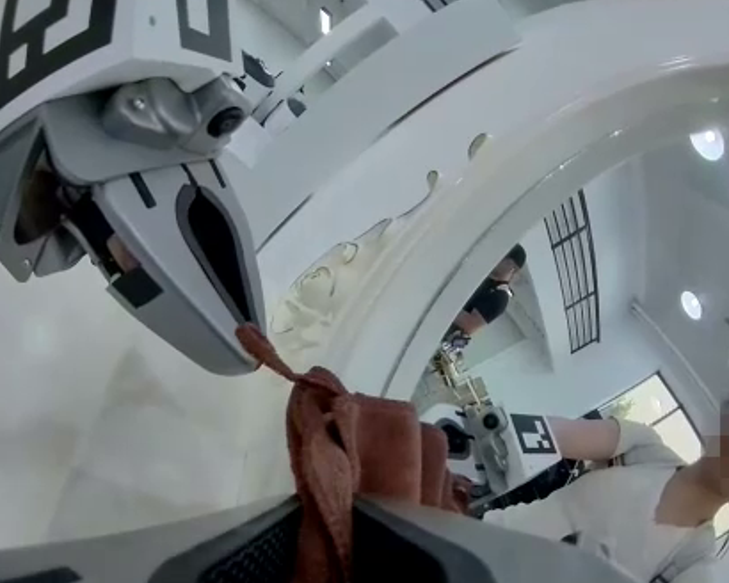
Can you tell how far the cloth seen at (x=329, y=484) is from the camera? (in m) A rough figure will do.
0.08 meters.
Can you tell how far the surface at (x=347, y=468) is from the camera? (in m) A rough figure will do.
0.09 meters.
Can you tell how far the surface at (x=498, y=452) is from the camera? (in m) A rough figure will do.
0.23 meters.
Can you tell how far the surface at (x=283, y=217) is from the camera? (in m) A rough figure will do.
1.12 meters.
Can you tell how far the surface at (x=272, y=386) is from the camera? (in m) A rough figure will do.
0.22 meters.
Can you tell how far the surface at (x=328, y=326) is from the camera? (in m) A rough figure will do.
0.22 meters.
